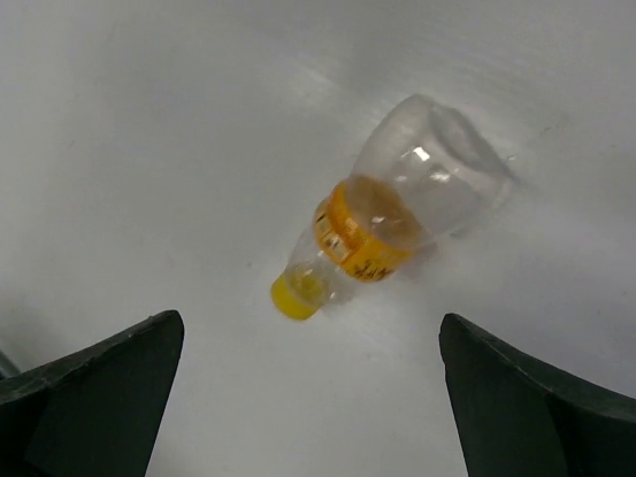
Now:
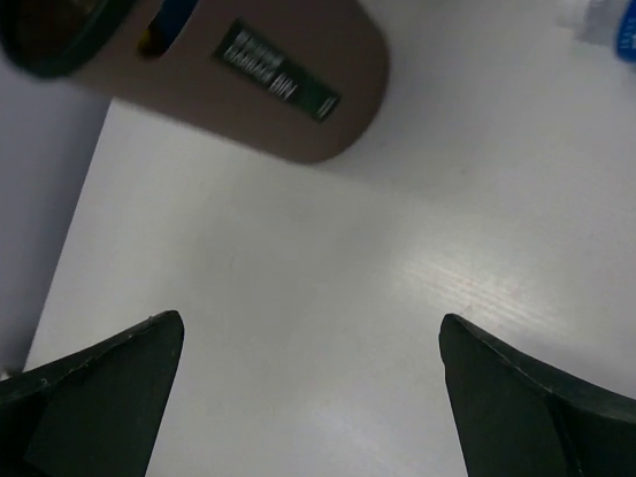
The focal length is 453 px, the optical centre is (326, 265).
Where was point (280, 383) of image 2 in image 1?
[256, 229]
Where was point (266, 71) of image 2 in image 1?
out of view
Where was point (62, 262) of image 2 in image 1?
out of view
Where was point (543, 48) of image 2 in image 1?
out of view
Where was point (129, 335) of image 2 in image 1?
on the gripper
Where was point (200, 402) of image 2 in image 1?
[142, 256]
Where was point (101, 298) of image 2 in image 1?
out of view
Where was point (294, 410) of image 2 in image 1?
[279, 265]
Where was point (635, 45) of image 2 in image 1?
out of view
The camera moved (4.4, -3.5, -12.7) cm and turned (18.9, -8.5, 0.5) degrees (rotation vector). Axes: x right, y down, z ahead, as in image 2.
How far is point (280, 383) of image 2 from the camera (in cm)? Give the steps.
Match in image 1: (256, 229)
Lens distortion: small
Corrected for the turn = (256, 229) rotated by (-18.9, 8.5, -0.5) degrees = (324, 381)
Disparity in x = 324 − 280 = 44 px
Pixels from centre = 324 − 326 = -2 px
Depth = (focal length × move right − pixels from centre × move ahead) ÷ disparity = (453 × 4.4 − (-2) × (-12.7)) ÷ 44 = (1993.2 − 25.4) ÷ 44 = 1967.8 ÷ 44 = 44.7 cm
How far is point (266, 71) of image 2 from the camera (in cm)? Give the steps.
Match in image 1: out of view, so can't triangulate
Depth by eye ≈ 29.9 cm
